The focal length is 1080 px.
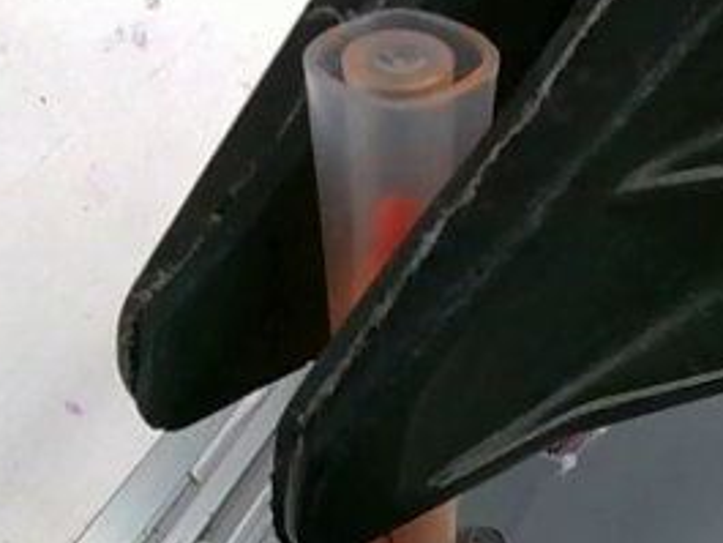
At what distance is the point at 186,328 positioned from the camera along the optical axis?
0.09 metres

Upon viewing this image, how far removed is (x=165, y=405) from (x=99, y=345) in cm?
26.6

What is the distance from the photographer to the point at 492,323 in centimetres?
7.8

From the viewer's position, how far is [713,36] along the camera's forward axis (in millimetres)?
77

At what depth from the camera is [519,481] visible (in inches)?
20.38

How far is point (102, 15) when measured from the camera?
1.212ft

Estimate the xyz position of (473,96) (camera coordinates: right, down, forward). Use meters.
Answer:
(0.008, -0.012, 0.078)

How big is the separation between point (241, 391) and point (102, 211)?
27.2 centimetres

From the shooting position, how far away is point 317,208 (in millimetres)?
90

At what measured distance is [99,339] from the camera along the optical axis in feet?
1.13

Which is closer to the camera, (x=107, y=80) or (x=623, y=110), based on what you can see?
(x=623, y=110)

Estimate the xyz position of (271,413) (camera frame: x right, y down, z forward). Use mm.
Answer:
(-33, 53, 403)

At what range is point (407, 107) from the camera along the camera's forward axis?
7.6cm

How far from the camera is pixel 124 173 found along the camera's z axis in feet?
1.20

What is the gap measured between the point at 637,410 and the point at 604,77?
0.04 m

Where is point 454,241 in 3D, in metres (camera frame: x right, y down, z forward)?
(0.007, -0.002, 0.076)

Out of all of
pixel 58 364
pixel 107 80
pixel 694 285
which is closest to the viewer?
pixel 694 285

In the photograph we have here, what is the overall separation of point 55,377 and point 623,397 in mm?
261

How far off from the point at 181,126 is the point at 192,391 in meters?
0.31

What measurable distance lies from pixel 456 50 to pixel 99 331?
0.28 metres

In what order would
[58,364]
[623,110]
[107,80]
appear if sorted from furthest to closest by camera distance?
[107,80], [58,364], [623,110]

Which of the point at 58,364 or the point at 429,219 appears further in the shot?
the point at 58,364

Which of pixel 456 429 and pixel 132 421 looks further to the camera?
pixel 132 421
